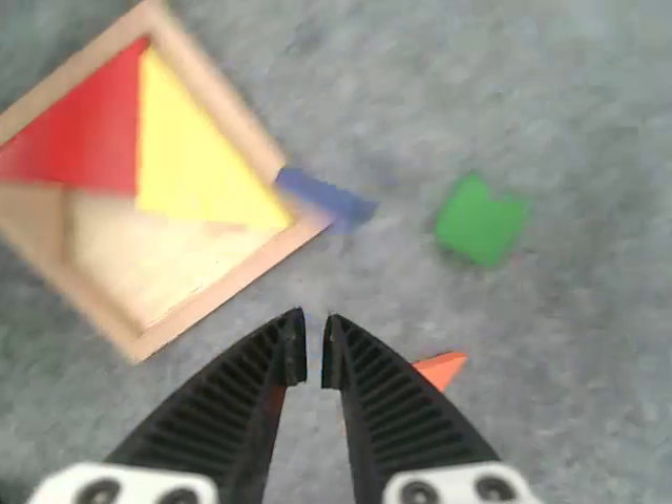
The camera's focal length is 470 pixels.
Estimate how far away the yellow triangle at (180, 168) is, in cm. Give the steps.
Real size ≈ 5.1 cm
Opposite edges: (138, 204), (221, 134)
Apparent size = √((221 − 138)² + (204 − 134)²) = 109 px
Depth = focal length × real size / apparent size = 470 × 5.1 / 109 = 22.0 cm
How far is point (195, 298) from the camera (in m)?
0.235
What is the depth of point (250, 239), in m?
0.230
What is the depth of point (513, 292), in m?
0.251
